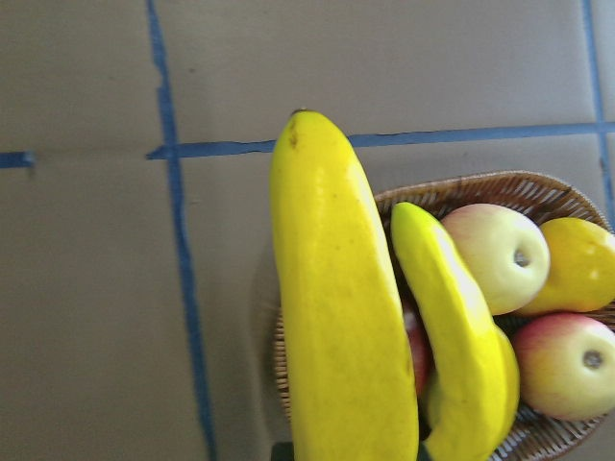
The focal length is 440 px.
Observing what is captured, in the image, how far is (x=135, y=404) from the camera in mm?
307

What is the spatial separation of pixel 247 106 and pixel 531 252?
0.754 feet

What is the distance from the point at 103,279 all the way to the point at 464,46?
0.350 meters

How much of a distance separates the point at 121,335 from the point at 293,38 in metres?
0.253

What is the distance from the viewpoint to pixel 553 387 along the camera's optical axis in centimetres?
32.5

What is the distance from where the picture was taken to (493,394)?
268 millimetres

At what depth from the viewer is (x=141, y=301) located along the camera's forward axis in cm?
30.9

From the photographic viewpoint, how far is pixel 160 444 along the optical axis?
1.021 ft

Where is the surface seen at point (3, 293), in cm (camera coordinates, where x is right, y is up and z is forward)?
(-19.7, -4.2, 28.5)

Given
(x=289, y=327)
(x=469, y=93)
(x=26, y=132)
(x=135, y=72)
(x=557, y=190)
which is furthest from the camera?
(x=469, y=93)

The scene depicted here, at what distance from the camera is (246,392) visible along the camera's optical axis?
12.92 inches

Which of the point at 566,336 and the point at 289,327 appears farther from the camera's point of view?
the point at 566,336

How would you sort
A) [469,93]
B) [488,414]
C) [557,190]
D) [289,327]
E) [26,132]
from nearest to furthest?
[289,327], [488,414], [26,132], [557,190], [469,93]

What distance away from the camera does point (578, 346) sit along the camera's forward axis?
326 mm

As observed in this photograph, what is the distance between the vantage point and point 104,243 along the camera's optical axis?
0.303 metres

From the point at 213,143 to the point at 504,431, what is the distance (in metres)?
0.276

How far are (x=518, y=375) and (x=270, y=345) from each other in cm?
19.4

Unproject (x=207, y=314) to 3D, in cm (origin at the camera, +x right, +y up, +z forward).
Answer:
(-7.4, -6.2, 32.2)

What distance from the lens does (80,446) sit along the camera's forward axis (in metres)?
0.297

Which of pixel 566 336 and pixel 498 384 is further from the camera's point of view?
pixel 566 336

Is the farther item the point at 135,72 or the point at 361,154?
the point at 361,154

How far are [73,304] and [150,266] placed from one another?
0.054 meters

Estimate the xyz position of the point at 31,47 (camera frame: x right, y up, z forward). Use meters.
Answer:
(-0.183, 0.120, 0.292)
